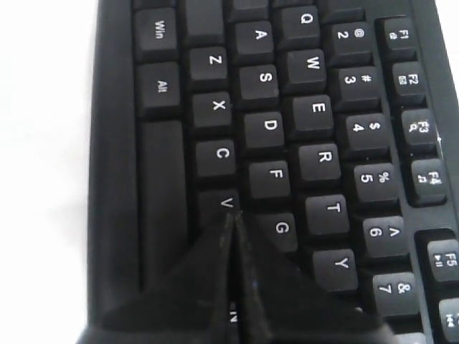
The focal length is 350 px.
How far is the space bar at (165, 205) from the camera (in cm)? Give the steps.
Actual span ≈ 1.7 cm
Edge pixels: (140, 206), (186, 205)
Apparent span = √((186 - 140)² + (206 - 205)²) = 46 px
Distance = focal length × actual span / apparent span = 350 × 1.7 / 46 = 12.9 cm
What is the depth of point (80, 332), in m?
0.133
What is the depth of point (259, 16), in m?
0.143
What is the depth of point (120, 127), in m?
0.137
